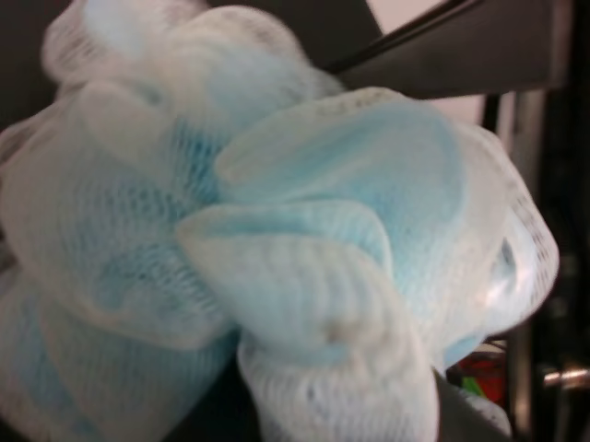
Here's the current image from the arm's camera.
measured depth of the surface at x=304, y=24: 48.3 centimeters
